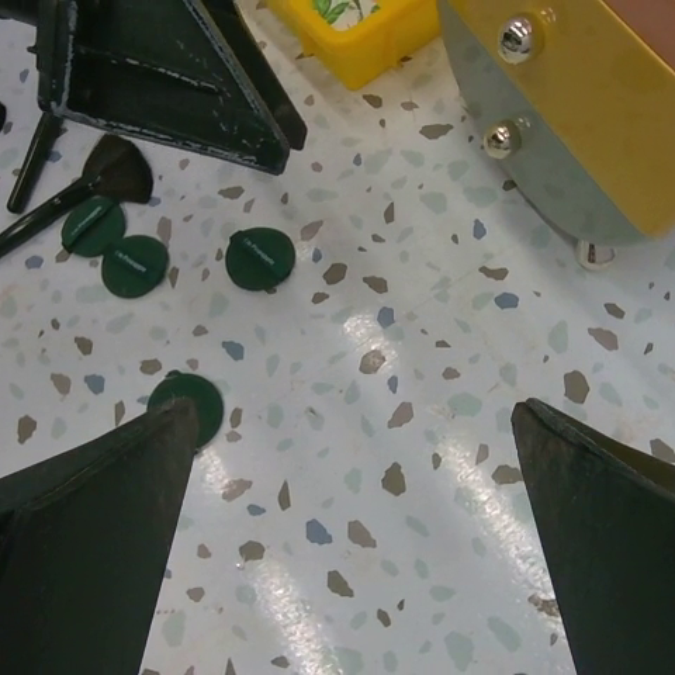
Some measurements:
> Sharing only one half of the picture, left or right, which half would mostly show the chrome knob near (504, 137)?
Right.
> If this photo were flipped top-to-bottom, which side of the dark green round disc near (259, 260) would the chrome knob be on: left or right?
Right.
